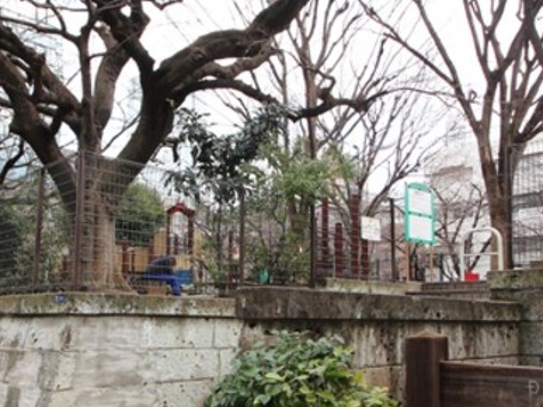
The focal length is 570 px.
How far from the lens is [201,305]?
5.65m

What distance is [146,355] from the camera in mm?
5120

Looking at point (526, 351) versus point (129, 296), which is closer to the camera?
point (129, 296)

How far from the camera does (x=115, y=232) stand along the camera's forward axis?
19.0 feet

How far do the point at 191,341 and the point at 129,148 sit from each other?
5.56 meters

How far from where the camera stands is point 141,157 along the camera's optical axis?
10.2 m

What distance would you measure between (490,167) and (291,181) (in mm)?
5499

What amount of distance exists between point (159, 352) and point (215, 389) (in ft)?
8.49

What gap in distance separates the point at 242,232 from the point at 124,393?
258 cm

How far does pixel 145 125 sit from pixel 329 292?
6.98m

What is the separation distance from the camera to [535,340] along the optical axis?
6490mm

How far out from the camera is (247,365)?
2.73 m

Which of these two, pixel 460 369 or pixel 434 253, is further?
pixel 434 253

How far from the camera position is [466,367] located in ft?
13.1

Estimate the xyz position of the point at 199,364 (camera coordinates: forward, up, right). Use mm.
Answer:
(5591, -1631, -729)

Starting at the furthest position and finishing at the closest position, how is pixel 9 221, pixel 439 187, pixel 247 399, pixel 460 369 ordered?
pixel 439 187, pixel 9 221, pixel 460 369, pixel 247 399

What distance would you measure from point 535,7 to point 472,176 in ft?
59.5

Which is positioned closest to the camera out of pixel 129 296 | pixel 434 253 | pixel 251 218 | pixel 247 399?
pixel 247 399

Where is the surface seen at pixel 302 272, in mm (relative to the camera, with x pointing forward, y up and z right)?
(7904, -980, 407)

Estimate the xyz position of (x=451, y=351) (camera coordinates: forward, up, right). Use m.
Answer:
(5.37, -1.40, 1.67)

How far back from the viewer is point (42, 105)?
32.4 ft

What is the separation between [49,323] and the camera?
485 cm

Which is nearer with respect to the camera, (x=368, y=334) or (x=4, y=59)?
(x=368, y=334)
